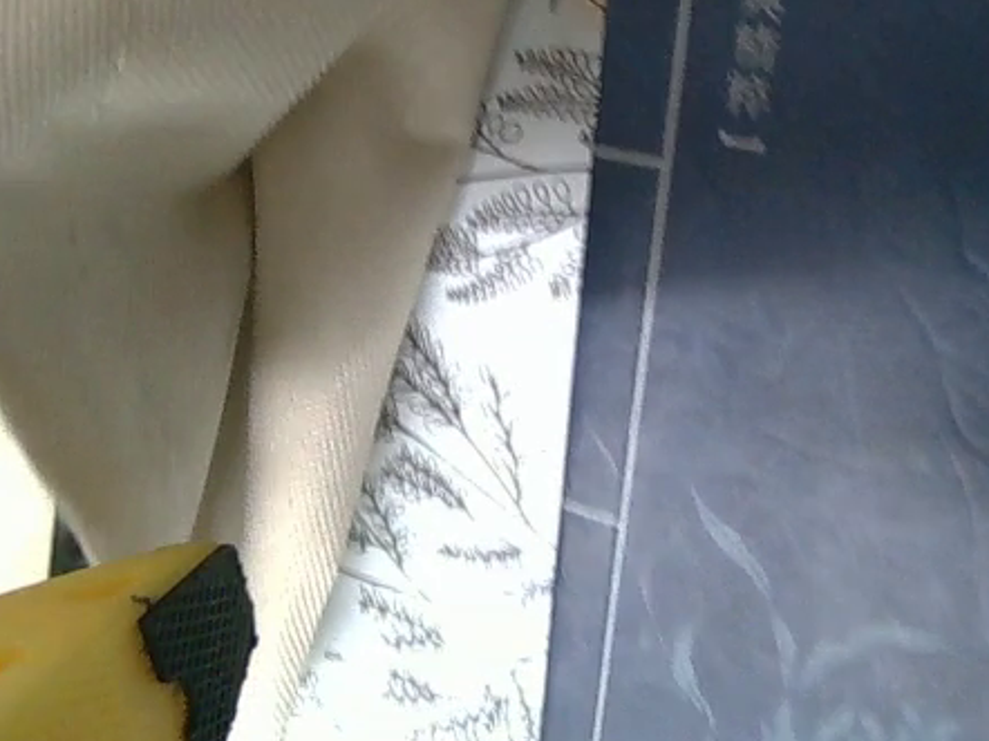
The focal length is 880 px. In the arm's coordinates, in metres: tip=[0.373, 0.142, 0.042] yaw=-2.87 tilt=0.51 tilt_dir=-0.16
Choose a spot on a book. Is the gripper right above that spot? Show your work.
Book: at (956, 269)
Spot straight below the gripper: (706, 493)
Error right in the picture ~ 0.028 m
Error up in the picture ~ 0.032 m
Picture right, in the arm's axes = (cos(yaw), sin(yaw)) = (cos(-2.87), sin(-2.87)) = (-0.963, -0.268)
Picture up, in the arm's axes = (-sin(yaw), cos(yaw)) = (0.268, -0.963)
Move = error right * picture right + error up * picture up = 0.028 * (-0.963, -0.268) + 0.032 * (0.268, -0.963) = (-0.018, -0.038) m
New position = tip + move = (0.373, 0.142) + (-0.018, -0.038) = (0.355, 0.104) m
Distance to move = sqrt((-0.018)**2 + (-0.038)**2) = 0.042 m
Lined up (within 0.02 m)? 0.042 >= 0.02, so no
